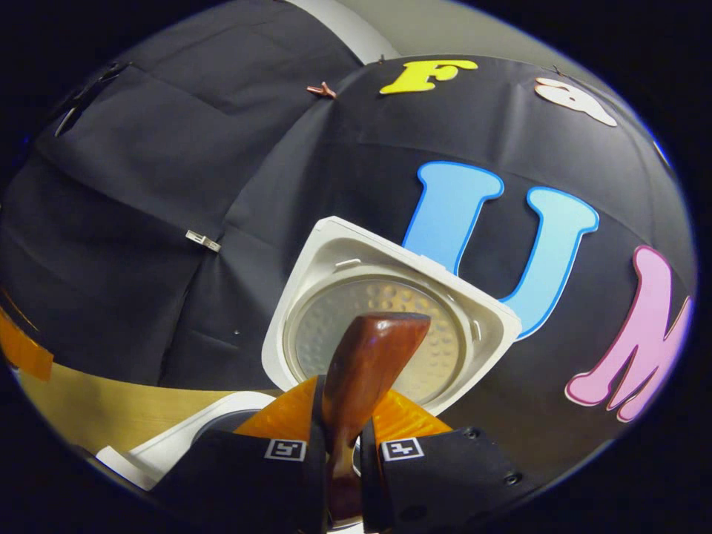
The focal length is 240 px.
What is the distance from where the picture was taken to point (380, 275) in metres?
0.202

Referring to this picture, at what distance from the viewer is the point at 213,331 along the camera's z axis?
56.1 cm

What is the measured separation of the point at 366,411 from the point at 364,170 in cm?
49.2

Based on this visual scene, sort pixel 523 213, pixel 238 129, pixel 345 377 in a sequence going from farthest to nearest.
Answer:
pixel 238 129
pixel 523 213
pixel 345 377

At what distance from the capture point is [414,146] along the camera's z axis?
411 millimetres

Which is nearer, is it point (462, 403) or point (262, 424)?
point (262, 424)

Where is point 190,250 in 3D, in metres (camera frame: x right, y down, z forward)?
(-0.457, -0.057, 0.548)

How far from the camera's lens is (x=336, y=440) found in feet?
0.241

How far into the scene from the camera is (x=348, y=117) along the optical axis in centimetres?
53.2

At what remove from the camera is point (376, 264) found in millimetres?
202

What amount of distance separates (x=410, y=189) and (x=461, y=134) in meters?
0.174

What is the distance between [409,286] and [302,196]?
0.472 metres

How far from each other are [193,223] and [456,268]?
24.97 inches

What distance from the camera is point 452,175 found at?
0.340 metres

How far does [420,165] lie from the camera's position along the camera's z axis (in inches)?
15.61

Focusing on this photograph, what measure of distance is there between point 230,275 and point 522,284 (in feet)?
2.113

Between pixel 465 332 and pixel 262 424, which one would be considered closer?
pixel 262 424

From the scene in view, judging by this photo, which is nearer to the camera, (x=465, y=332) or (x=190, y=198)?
(x=465, y=332)

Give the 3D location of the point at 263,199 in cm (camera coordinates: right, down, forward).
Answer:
(-24.5, -20.8, 58.4)

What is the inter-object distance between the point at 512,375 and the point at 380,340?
0.358 m

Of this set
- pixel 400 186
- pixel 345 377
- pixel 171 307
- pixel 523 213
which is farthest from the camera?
pixel 171 307

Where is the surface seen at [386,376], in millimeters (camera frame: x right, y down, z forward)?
(11, 43, 74)

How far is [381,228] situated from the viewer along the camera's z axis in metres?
0.425
